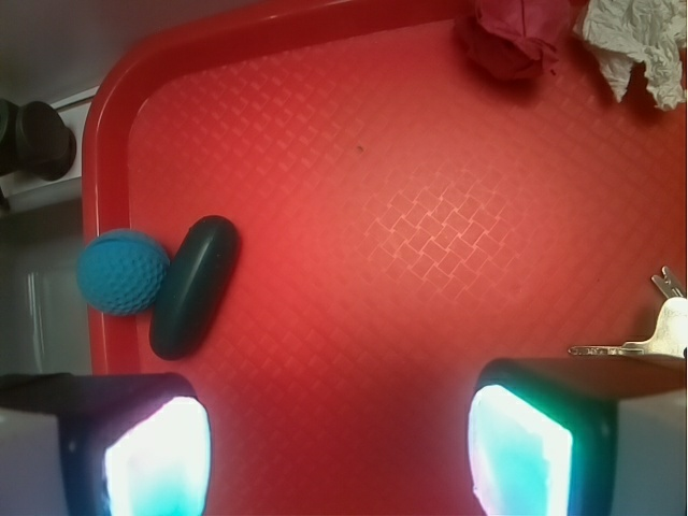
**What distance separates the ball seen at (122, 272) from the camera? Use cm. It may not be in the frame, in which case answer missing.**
15.7 centimetres

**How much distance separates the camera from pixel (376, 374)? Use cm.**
16.4 centimetres

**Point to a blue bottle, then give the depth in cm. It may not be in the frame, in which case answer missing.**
missing

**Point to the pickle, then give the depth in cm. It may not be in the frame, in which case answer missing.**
(195, 286), 16.2 centimetres

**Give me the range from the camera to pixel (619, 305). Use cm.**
14.5 centimetres

